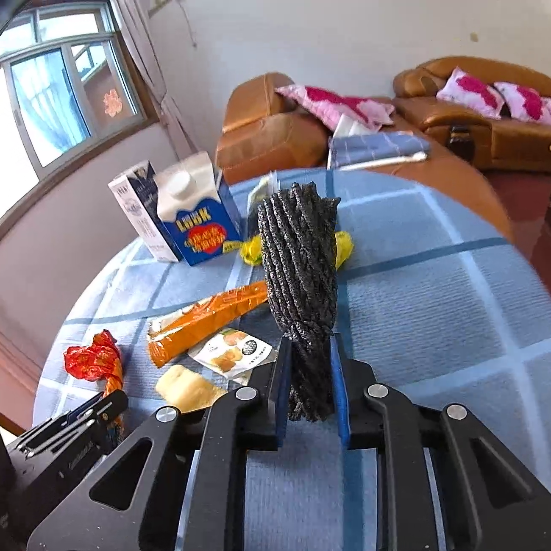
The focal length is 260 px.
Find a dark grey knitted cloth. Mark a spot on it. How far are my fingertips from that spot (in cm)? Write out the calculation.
Where the fingertips would meet: at (309, 350), depth ≈ 12.9 cm
Dark grey knitted cloth: at (298, 259), depth ≈ 12.0 cm
Ahead = object depth − fingertip depth = 12.0 − 12.9 = -0.9 cm
Right of the fingertips ≈ -0.5 cm
Down from the fingertips ≈ -4.5 cm
Total distance = √(ahead² + right² + down²) = √((-0.9)² + (-0.5)² + (-4.5)²) = 4.6 cm
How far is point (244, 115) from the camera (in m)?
1.035
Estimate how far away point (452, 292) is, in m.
0.167
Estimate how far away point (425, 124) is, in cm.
126.2
